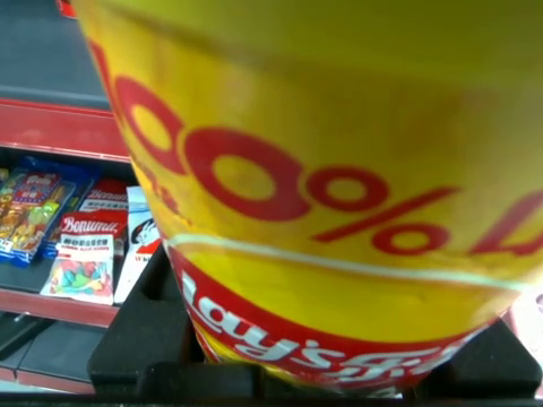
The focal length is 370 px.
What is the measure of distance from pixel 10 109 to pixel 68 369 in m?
0.876

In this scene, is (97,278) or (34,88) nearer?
(34,88)

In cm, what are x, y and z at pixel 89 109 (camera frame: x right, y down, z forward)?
(-14.6, -7.6, 29.3)

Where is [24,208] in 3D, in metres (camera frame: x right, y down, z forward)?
(-0.484, 0.010, 0.709)

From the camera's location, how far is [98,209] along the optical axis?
2.330ft

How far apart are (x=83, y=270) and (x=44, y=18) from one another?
1.351ft

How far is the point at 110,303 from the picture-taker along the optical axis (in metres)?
0.630

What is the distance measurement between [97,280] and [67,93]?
431mm

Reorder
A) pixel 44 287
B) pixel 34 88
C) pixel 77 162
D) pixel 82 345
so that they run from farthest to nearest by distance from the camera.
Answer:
pixel 82 345
pixel 77 162
pixel 44 287
pixel 34 88

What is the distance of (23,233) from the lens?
67.5 centimetres

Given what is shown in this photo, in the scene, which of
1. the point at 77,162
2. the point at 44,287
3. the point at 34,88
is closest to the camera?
the point at 34,88

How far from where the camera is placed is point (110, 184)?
789 mm

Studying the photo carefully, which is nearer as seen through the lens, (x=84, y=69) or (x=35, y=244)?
(x=84, y=69)

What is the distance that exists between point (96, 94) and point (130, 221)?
41.8 centimetres

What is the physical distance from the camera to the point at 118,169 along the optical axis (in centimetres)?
79.6

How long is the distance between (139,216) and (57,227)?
0.169 metres

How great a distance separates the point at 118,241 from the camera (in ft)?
2.189

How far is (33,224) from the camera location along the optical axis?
690 mm

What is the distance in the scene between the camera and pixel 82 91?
302mm

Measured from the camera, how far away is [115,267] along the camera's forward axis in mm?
655

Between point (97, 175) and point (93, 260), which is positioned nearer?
point (93, 260)

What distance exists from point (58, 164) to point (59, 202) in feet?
0.361

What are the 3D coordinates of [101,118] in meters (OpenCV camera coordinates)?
(-0.137, -0.068, 0.293)
